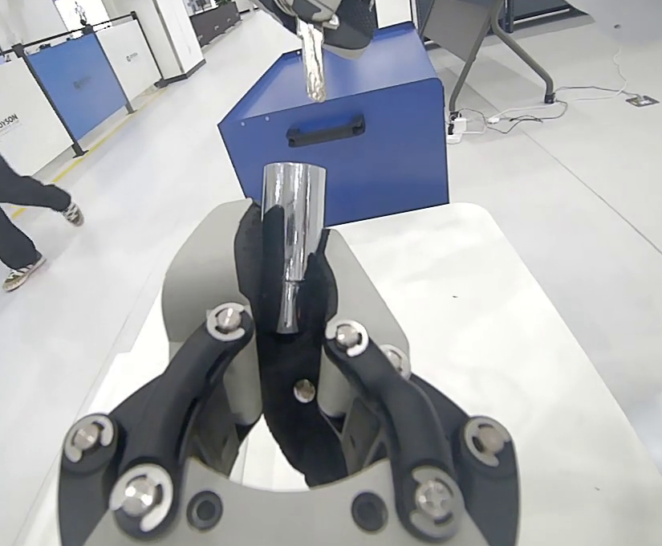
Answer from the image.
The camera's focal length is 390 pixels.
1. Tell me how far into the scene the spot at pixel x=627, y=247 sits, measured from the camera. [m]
Around 1.36 meters.
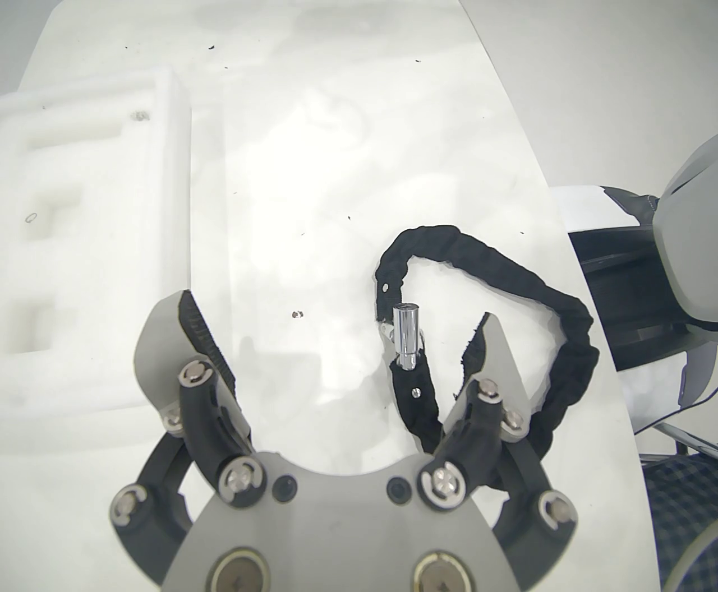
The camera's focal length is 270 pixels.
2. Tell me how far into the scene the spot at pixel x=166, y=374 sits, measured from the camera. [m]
Around 0.08 meters.
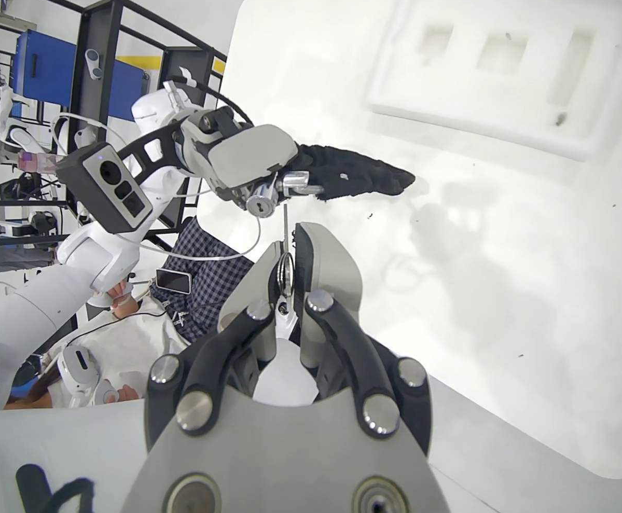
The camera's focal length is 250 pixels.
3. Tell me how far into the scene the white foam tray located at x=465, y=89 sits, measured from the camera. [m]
Around 0.32 meters.
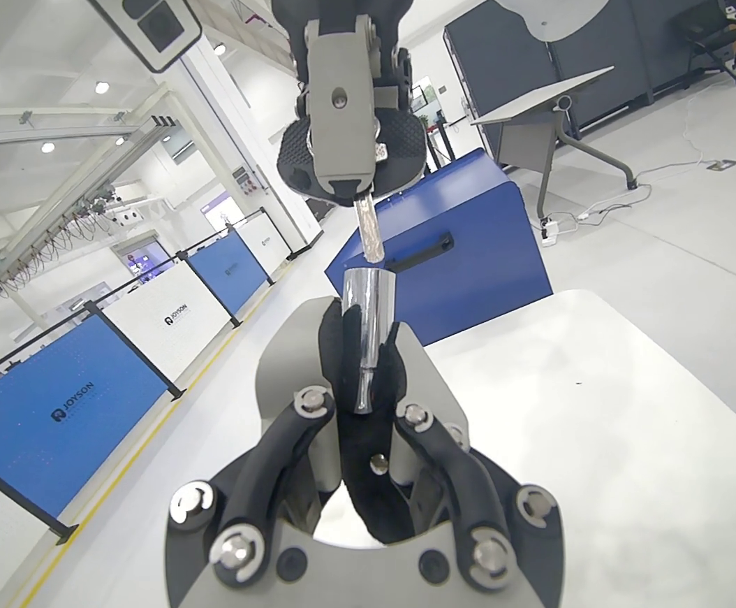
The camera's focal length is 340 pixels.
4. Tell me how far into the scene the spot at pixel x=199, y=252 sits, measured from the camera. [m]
Around 4.52 meters.
